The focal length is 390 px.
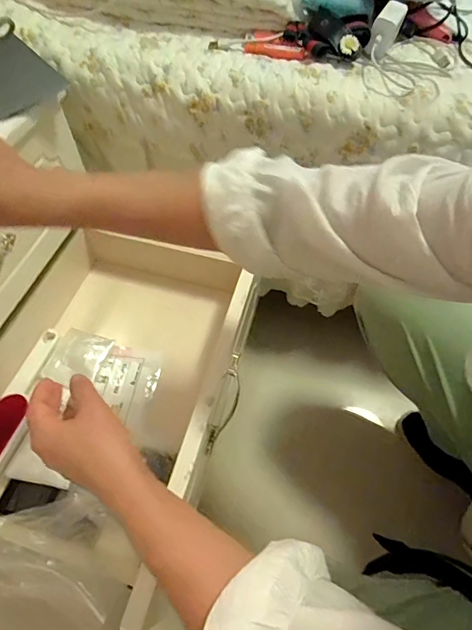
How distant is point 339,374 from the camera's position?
748 millimetres

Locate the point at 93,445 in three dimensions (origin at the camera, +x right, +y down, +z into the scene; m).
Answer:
(-0.116, 0.104, 0.328)

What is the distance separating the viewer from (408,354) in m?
0.478

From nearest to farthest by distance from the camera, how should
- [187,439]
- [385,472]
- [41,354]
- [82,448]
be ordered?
[82,448], [187,439], [41,354], [385,472]

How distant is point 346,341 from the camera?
2.443ft

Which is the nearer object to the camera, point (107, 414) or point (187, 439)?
point (107, 414)

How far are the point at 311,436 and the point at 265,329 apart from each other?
0.687 feet

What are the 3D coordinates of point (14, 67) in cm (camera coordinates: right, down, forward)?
(-27.7, -30.9, 46.1)

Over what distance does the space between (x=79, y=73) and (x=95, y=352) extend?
0.395 meters

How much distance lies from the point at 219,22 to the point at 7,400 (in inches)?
24.50

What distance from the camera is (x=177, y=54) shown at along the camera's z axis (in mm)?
496

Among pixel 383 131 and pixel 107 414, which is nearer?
pixel 107 414

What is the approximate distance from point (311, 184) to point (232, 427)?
0.510 metres

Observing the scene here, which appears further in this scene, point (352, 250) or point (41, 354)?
point (41, 354)

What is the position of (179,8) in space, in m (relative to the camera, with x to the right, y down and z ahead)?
(-0.082, -0.441, 0.521)

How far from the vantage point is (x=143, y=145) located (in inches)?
21.95

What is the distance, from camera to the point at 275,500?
661 millimetres

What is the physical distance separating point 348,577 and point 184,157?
65.8cm

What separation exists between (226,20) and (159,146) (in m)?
0.205

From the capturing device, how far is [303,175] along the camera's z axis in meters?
0.303

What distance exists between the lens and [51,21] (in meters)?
0.502

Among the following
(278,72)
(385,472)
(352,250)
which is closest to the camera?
(352,250)

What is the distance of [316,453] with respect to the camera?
699 mm
